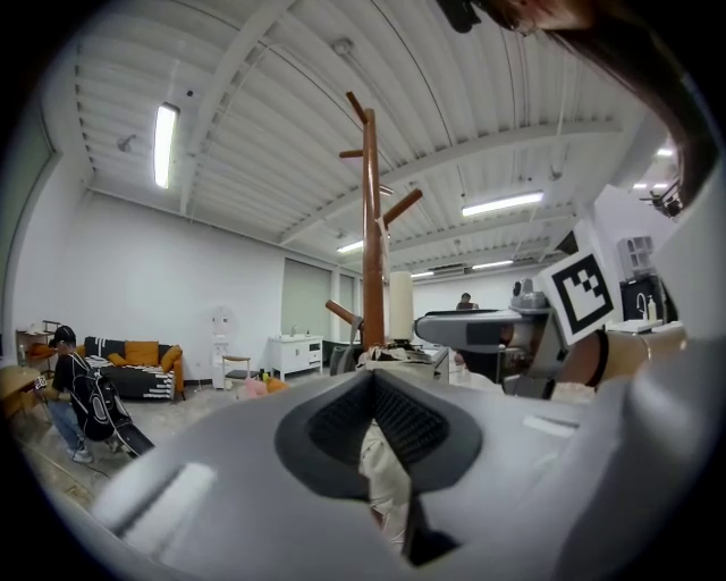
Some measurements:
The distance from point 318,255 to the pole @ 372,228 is 3.9m.
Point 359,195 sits 2.0m from the camera.
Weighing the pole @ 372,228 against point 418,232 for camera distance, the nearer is the pole @ 372,228.
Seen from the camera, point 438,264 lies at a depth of 4.4m.
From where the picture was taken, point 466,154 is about 1.3m away.
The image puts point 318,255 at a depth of 4.0m.
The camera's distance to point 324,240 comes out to 3.5m.
